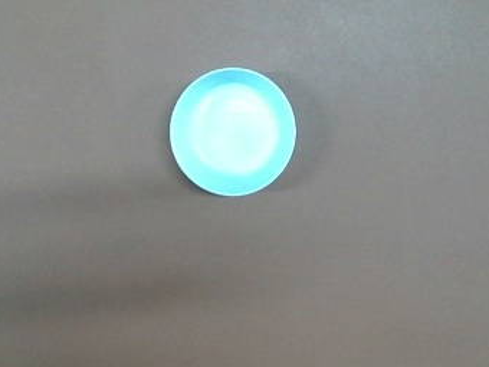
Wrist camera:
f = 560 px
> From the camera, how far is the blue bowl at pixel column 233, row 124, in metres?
about 0.564 metres
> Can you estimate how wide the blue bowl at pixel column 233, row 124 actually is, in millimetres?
about 124 millimetres
